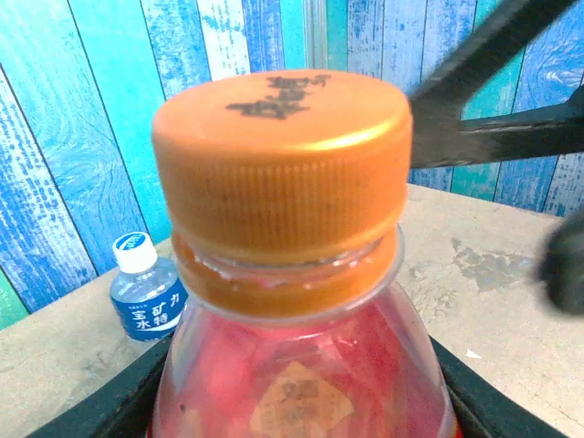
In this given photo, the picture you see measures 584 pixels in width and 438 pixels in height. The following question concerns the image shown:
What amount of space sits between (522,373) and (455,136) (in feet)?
1.142

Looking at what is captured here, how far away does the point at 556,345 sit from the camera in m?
0.360

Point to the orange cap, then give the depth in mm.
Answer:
[281, 160], 40 mm

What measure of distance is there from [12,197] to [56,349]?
0.630ft

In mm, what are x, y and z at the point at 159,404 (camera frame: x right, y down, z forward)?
(-26, 35, 67)

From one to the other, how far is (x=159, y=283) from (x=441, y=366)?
275mm

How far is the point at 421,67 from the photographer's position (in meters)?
0.657

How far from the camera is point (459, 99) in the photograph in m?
0.082

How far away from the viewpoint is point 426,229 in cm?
56.1

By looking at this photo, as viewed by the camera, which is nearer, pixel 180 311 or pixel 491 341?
pixel 180 311

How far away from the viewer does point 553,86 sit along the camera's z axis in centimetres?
54.2

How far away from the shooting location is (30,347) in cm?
41.2

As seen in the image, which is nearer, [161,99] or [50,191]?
[50,191]

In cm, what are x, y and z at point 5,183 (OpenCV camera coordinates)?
(-34.6, -4.3, 42.4)

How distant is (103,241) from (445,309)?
1.586 feet

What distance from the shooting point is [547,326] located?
0.382 metres

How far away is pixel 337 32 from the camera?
0.736 meters
